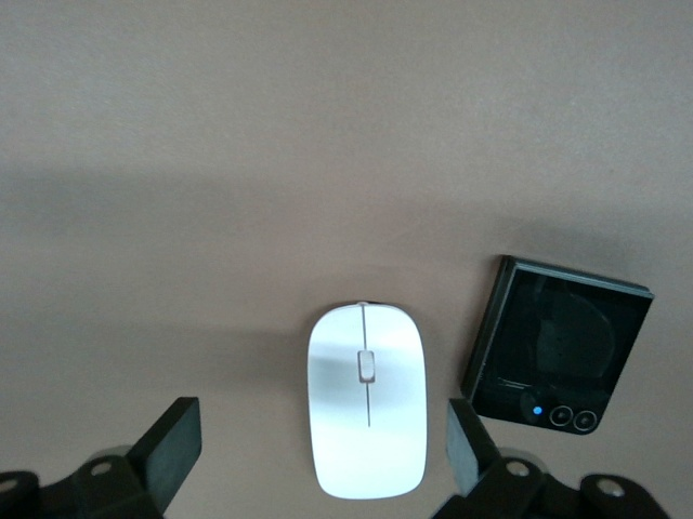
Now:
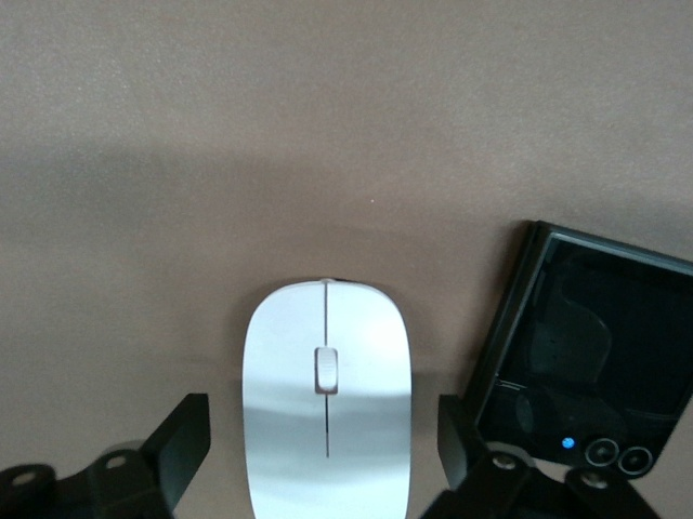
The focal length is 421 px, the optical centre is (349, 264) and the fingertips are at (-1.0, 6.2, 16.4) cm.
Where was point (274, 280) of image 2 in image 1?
[325, 303]
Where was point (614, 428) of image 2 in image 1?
[569, 398]
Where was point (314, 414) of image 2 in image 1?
[359, 396]
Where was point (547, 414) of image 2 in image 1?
[521, 391]
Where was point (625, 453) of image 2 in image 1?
[577, 415]
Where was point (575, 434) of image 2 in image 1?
[542, 403]
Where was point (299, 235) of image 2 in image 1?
[341, 271]
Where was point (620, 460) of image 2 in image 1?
[575, 420]
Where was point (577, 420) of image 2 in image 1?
[543, 393]
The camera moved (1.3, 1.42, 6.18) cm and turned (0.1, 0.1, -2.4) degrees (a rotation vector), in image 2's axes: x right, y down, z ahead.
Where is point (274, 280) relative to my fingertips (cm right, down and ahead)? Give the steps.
Same point in image 1: (325, 303)
Lens distortion: small
With the camera's turn undone = (325, 303) rotated by (-0.1, -0.1, 2.4) degrees = (323, 303)
Parallax in x = 323 - 274 = 49 px
Pixels from centre = 323 - 349 = -26 px
Depth = (focal length * move right - pixels from centre * move ahead) / parallax = (421 * 1.3 - (-26) * 6.18) / 49 = (547.3 - (-160.68)) / 49 = 707.98 / 49 = 14.4 cm
Right of the camera = (x - centre x) * depth / focal length = (274 - 349) * 14.4 / 421 = -2.6 cm
Down from the camera = (y - centre y) * depth / focal length = (280 - 264) * 14.4 / 421 = 0.5 cm
From the fingertips = (right, down, depth) - fingertips = (-2.6, 0.5, 14.4) - (-1.0, 6.2, 16.4) = (-1.6, -5.7, -2.0) cm
Would closing now pinch that exact spot? no
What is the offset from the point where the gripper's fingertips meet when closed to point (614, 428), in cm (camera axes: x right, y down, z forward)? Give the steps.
Same point in image 1: (569, 398)
Lens distortion: small
With the camera's turn undone = (569, 398) rotated by (-0.1, -0.1, 2.4) degrees = (562, 408)
Parallax in x = 562 - 614 = -52 px
Pixels from centre = 562 - 349 = 213 px
Depth = (focal length * move right - pixels from centre * move ahead) / parallax = (421 * 1.3 - 213 * 6.18) / (-52) = (547.3 - 1316.34) / (-52) = -769.04 / (-52) = 14.8 cm
Right of the camera ~ 9.4 cm
Down from the camera ~ 5.9 cm
From the fingertips = (right, down, depth) - fingertips = (9.4, 5.9, 14.8) - (-1.0, 6.2, 16.4) = (10.4, -0.3, -1.6) cm
Would closing now pinch that exact spot? no
